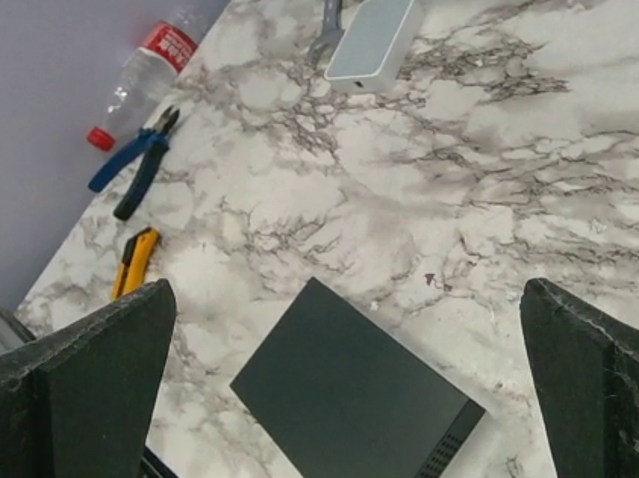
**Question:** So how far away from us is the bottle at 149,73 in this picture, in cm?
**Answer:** roughly 76.8 centimeters

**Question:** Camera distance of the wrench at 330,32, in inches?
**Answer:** roughly 24.9 inches

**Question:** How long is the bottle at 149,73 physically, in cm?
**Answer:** roughly 22.3 centimeters

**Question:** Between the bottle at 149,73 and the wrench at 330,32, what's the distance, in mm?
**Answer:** roughly 279 millimeters

